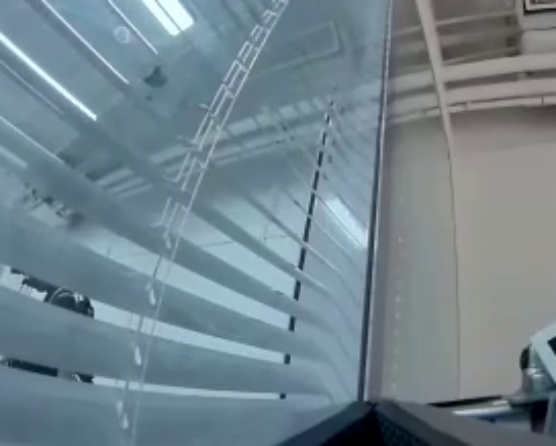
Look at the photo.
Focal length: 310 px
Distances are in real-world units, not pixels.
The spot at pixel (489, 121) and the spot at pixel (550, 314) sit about 136 centimeters from each other.
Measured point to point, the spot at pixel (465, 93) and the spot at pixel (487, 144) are 42 centimeters apart.
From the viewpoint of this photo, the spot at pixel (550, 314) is 105 centimeters away.
